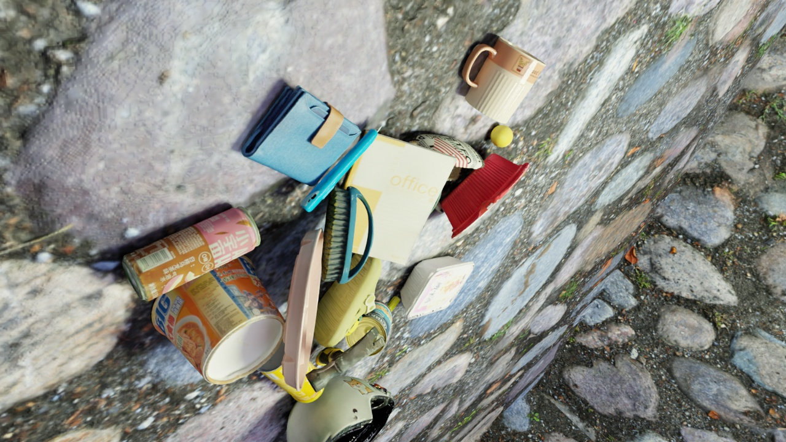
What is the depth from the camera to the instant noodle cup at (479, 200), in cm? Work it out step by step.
Edge pixels: (451, 237), (528, 163)
Real size across the line of sight ≈ 19.2 cm
Apparent size = sqrt((528 - 451)^2 + (237 - 163)^2) = 107 px
Focal length ≈ 560 px
Depth = focal length * real size / apparent size = 560 * 19.2 / 107 = 100.5 cm
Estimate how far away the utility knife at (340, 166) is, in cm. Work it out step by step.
Edge pixels: (374, 129), (304, 210)
Real size across the line of sight ≈ 14.3 cm
Apparent size = sqrt((374 - 304)^2 + (210 - 129)^2) = 107 px
Depth = focal length * real size / apparent size = 560 * 14.3 / 107 = 74.8 cm
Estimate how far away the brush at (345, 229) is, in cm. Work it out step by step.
Edge pixels: (352, 187), (345, 283)
Real size across the line of sight ≈ 14.0 cm
Apparent size = sqrt((352 - 345)^2 + (283 - 187)^2) = 96 px
Depth = focal length * real size / apparent size = 560 * 14.0 / 96 = 81.7 cm
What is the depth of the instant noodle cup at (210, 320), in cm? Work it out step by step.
Edge pixels: (154, 327), (254, 269)
Real size across the line of sight ≈ 15.2 cm
Apparent size = sqrt((254 - 154)^2 + (327 - 269)^2) = 116 px
Depth = focal length * real size / apparent size = 560 * 15.2 / 116 = 73.4 cm
